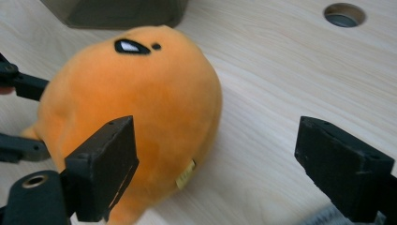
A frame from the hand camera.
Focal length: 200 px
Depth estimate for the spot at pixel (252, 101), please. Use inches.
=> Roughly 8.5 inches.
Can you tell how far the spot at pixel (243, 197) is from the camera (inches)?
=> 6.8 inches from the camera.
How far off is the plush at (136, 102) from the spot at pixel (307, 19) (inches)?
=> Around 10.4 inches.
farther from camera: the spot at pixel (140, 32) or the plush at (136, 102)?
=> The more distant is the spot at pixel (140, 32).
